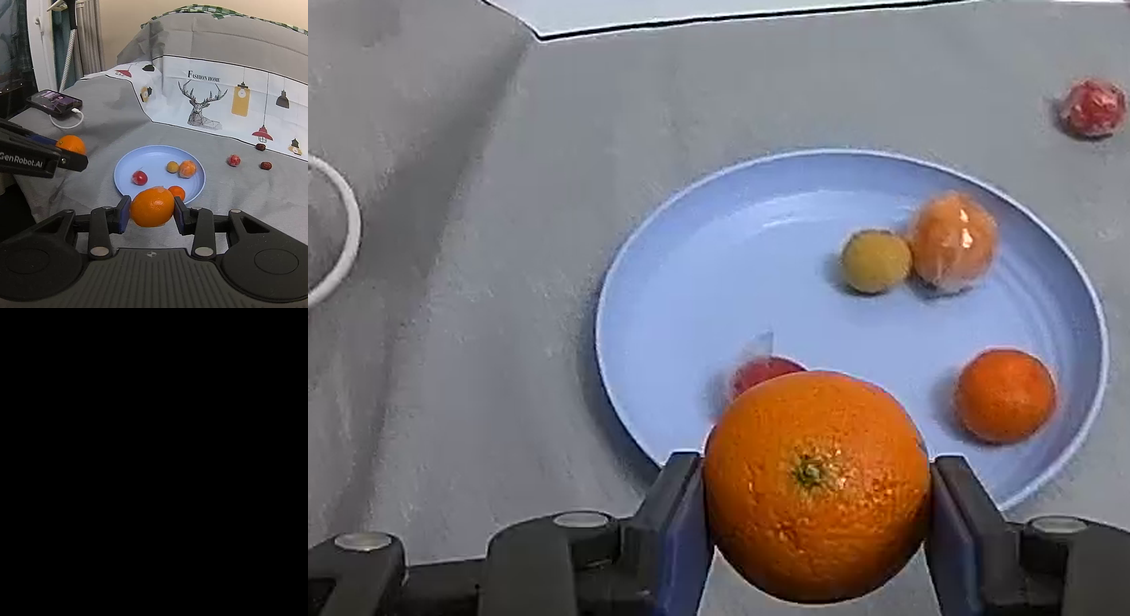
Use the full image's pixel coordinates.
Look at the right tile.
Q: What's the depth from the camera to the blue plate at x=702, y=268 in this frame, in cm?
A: 41.9cm.
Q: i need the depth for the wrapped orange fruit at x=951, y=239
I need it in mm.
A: Estimated at 408mm.
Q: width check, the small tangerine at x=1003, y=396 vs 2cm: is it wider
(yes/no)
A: Yes
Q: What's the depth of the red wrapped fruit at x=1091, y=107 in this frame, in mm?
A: Close to 503mm.
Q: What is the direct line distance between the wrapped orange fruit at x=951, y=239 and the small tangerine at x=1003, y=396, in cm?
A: Roughly 7.6cm in a straight line.
